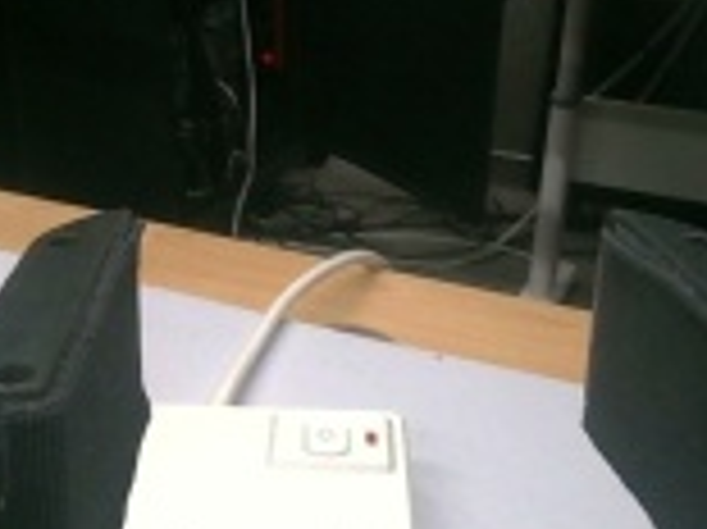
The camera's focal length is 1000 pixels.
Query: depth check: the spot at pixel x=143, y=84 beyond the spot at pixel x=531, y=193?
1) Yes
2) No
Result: 2
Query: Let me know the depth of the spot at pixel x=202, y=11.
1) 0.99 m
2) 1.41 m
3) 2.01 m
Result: 3
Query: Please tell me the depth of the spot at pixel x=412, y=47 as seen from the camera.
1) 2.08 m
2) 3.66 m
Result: 1
